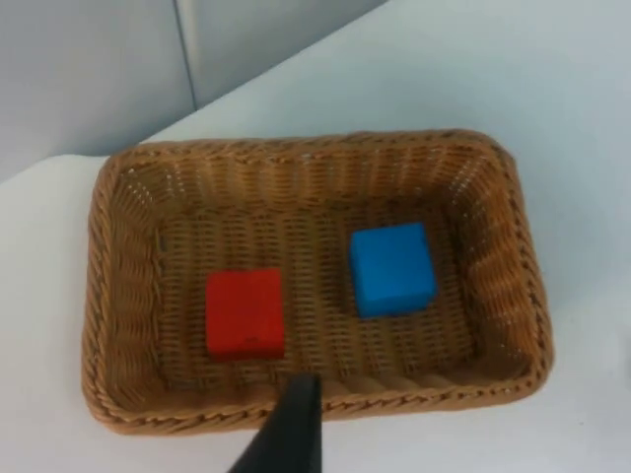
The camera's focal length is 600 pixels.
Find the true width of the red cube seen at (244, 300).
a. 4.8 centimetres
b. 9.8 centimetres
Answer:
a
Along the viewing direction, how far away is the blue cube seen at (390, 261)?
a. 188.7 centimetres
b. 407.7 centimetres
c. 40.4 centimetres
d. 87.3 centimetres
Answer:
c
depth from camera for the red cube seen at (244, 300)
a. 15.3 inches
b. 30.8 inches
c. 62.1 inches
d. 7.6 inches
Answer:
a
